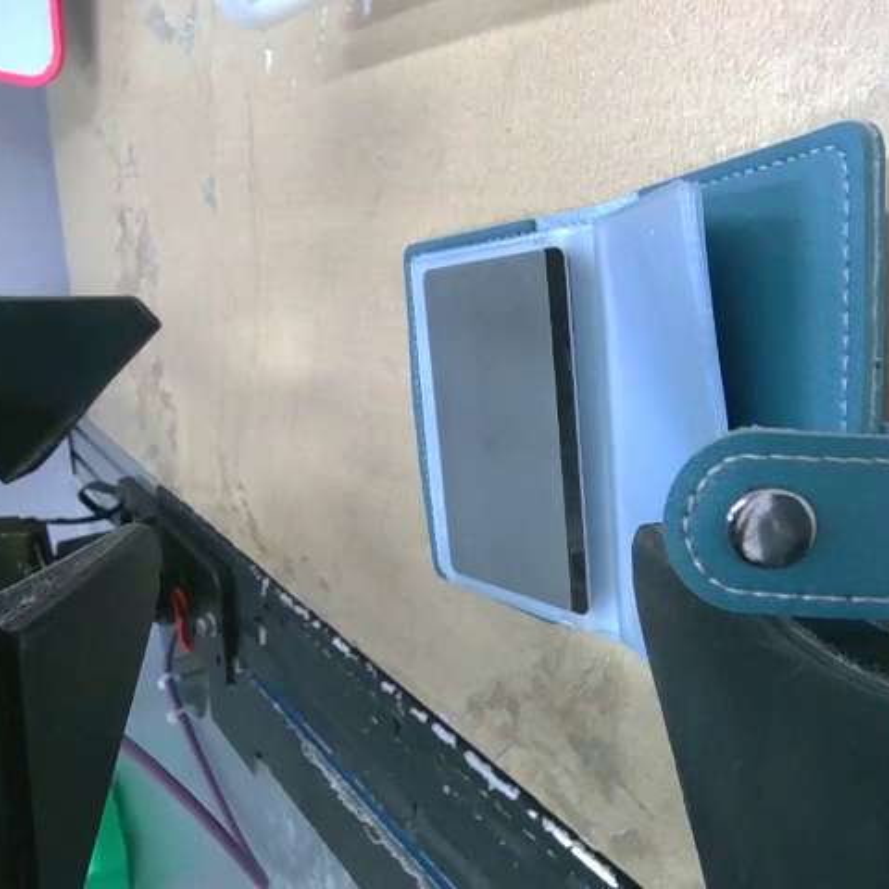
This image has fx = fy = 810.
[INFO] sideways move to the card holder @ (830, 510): Right 47 millimetres
